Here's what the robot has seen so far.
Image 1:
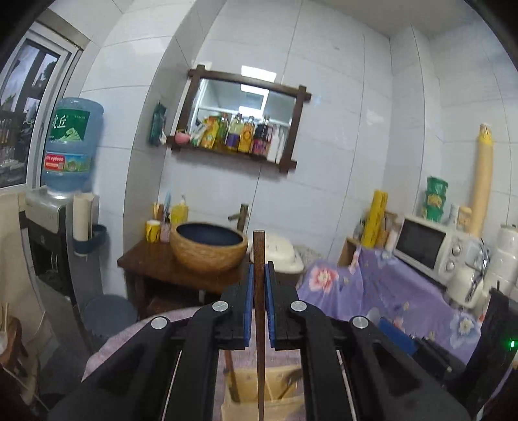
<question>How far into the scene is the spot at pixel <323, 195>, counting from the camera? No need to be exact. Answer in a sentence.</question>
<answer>In this image, the depth of the spot at pixel <323, 195> is roughly 124 cm.</answer>
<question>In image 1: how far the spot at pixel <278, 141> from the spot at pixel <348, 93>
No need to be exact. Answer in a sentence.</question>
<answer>Measured in 3D, the distance from the spot at pixel <278, 141> to the spot at pixel <348, 93> is 67 cm.</answer>
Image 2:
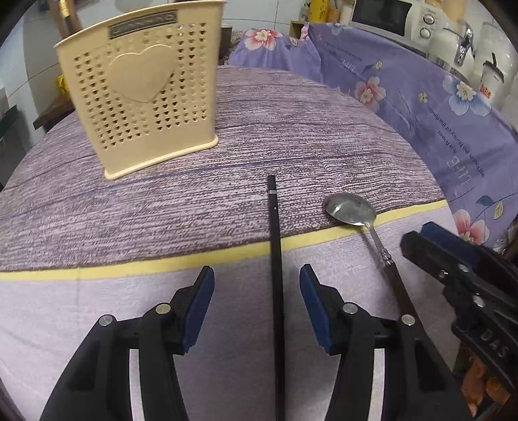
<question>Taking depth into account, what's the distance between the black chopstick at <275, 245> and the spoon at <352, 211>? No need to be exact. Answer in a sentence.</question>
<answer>The distance of the black chopstick at <275, 245> from the spoon at <352, 211> is about 8 cm.</answer>
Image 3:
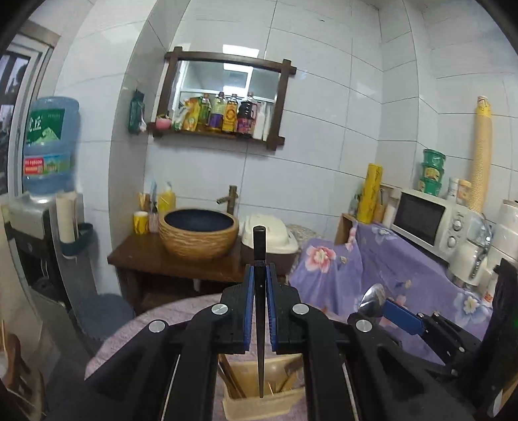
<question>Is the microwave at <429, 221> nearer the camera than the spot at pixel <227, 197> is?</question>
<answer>Yes.</answer>
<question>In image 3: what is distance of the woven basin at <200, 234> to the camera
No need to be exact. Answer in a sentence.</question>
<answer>Relative to the camera, the woven basin at <200, 234> sits at a depth of 77 cm.</answer>
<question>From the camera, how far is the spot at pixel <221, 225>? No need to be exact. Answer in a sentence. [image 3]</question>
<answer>The photo places the spot at pixel <221, 225> at a depth of 103 cm.</answer>
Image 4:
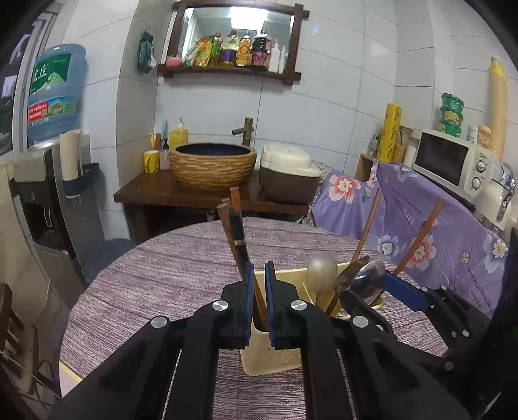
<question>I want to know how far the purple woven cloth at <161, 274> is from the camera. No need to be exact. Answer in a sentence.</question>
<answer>The camera is separated from the purple woven cloth at <161, 274> by 36 cm.</answer>
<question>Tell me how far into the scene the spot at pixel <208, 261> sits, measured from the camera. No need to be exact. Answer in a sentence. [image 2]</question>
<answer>The spot at pixel <208, 261> has a depth from the camera of 14 cm.</answer>
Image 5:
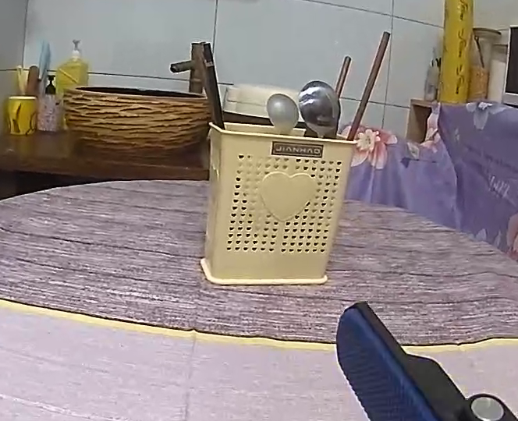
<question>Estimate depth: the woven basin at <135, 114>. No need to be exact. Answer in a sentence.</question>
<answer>The camera sees the woven basin at <135, 114> at a depth of 101 cm.</answer>
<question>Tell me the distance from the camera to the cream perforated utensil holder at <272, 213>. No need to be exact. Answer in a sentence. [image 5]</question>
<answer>Seen from the camera, the cream perforated utensil holder at <272, 213> lies at a depth of 48 cm.</answer>
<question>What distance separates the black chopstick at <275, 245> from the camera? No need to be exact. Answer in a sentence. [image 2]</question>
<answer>The range from the camera to the black chopstick at <275, 245> is 15 cm.</answer>
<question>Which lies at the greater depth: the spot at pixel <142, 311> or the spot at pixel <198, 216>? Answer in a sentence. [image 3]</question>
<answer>Of the spot at pixel <142, 311> and the spot at pixel <198, 216>, the one with the larger depth is the spot at pixel <198, 216>.</answer>
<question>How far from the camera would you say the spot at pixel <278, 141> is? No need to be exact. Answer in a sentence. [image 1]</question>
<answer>Seen from the camera, the spot at pixel <278, 141> lies at a depth of 108 cm.</answer>
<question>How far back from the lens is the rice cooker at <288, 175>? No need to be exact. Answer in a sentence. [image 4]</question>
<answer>The depth of the rice cooker at <288, 175> is 66 cm.</answer>
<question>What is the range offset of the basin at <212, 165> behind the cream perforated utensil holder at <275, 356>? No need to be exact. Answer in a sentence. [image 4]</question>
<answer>Subtracting the depth of the cream perforated utensil holder at <275, 356> from that of the basin at <212, 165> gives 50 cm.</answer>
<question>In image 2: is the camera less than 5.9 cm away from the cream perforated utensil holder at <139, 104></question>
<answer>No.</answer>
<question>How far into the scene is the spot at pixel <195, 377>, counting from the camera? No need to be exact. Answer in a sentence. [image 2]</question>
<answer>The spot at pixel <195, 377> is at a depth of 9 cm.</answer>
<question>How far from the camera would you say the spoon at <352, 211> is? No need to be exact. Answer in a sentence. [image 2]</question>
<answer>The camera's distance to the spoon at <352, 211> comes out to 17 cm.</answer>
